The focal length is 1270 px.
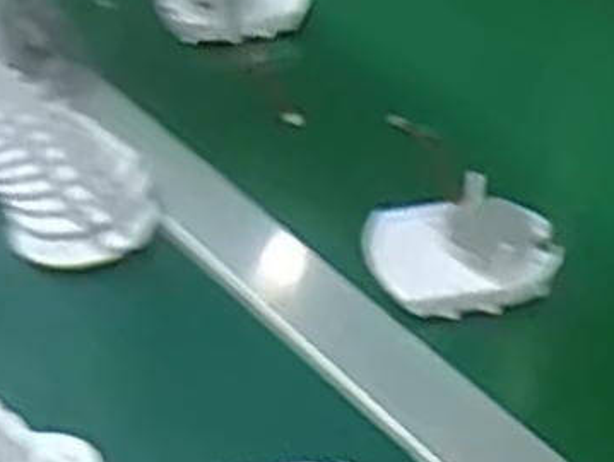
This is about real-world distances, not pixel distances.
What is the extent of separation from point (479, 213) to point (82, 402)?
0.195 metres

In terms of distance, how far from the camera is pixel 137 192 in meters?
0.581

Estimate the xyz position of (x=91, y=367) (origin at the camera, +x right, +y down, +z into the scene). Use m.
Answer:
(-0.096, 0.060, 0.565)

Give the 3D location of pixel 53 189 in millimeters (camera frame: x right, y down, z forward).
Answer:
(-116, -19, 588)

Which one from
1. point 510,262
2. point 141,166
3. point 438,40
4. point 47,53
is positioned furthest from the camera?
point 438,40

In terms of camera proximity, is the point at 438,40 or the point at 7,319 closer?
the point at 7,319

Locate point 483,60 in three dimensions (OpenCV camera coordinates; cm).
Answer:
(12.8, -12.3, 92.6)

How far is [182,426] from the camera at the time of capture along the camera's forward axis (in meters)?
0.567

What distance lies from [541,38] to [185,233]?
0.442 m

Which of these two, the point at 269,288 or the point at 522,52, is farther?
the point at 522,52

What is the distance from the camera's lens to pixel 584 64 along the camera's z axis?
3.099ft

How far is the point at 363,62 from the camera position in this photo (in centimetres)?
88.4

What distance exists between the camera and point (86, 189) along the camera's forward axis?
1.902 ft

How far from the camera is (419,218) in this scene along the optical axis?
1.816ft

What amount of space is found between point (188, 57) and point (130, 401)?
290 mm

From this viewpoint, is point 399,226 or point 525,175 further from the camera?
point 525,175

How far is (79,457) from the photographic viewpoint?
0.473 meters

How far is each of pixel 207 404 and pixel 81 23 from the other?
0.828ft

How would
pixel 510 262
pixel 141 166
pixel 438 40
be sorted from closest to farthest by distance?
pixel 510 262 < pixel 141 166 < pixel 438 40

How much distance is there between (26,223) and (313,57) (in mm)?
331

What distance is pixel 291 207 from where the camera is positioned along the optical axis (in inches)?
34.97

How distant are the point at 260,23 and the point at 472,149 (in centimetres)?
30.0

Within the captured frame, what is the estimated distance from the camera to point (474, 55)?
3.022 feet
